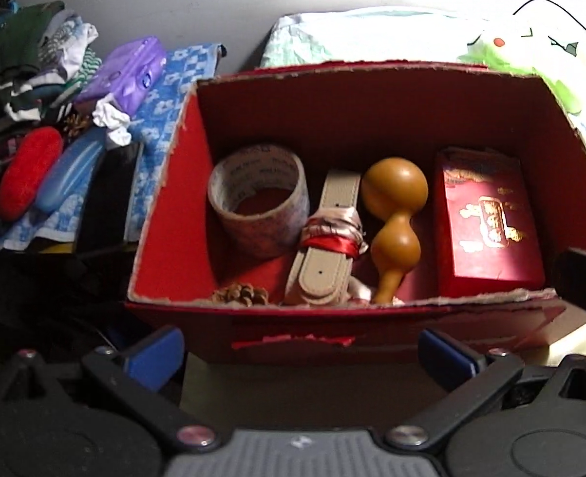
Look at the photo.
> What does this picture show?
It shows a gripper's view of an open red box with several assorted objects inside.
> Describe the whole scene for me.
An open red box holds a roll of tape, a rolled or folded beige strap tied with ribbon, a gourd-shaped object, a small red box and a pine cone-like item. To the left is a cluttered area with a purple package, a blue patterned cloth and other items. Dark gripper parts with blue pads show along the bottom edge.
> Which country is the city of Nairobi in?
Kenya
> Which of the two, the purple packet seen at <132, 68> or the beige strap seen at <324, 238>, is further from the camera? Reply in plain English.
The purple packet sits farther back.
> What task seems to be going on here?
The gripper seems to be about to handle the open box or pick something out of it.
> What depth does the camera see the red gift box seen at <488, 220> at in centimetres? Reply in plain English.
It's roughly 25.8cm from the lens.
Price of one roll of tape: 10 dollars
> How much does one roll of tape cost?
One roll of tape costs 10 dollars.
